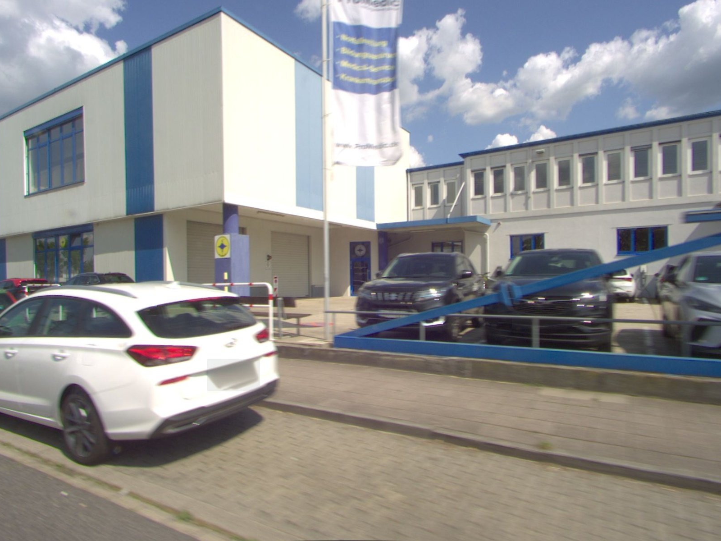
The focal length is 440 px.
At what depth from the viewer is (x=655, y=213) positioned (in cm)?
2070

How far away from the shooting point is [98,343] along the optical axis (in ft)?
12.0

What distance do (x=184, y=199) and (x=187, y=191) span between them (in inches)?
13.6

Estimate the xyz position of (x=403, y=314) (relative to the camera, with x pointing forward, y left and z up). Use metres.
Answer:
(7.13, -0.69, -0.68)

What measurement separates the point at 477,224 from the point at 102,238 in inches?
740

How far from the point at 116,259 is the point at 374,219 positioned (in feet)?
43.0

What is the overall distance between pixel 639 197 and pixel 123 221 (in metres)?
23.6

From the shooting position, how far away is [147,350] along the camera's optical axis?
3.48 m

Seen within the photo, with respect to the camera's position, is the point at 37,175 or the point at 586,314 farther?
the point at 37,175

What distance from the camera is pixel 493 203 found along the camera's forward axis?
24.4 metres

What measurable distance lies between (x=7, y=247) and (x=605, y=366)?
103 feet

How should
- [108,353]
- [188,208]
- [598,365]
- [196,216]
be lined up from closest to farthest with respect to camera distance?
[108,353] < [598,365] < [188,208] < [196,216]

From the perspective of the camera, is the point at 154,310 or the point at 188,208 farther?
the point at 188,208

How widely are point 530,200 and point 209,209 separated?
1605cm

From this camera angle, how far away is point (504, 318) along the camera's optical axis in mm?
6273

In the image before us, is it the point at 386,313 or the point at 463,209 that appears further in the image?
the point at 463,209

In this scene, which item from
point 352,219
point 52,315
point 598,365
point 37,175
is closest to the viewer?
point 52,315

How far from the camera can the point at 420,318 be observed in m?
6.48

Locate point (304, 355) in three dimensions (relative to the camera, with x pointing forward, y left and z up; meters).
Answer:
(7.22, 0.93, -1.34)

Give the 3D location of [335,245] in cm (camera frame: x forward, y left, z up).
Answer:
(2722, 154, 146)

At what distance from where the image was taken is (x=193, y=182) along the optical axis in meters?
16.4

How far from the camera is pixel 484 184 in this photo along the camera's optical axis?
24.7 metres

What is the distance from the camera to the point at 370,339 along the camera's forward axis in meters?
6.83
